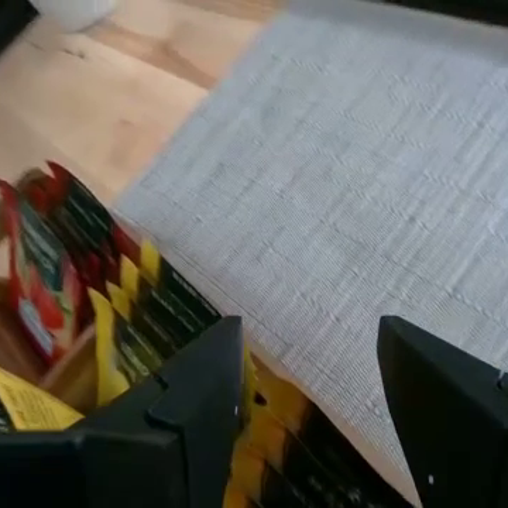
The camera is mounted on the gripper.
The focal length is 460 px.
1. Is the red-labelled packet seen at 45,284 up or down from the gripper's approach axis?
down
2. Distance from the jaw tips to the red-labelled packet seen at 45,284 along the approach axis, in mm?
approximately 72 mm
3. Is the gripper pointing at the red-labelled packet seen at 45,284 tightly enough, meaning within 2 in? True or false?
false
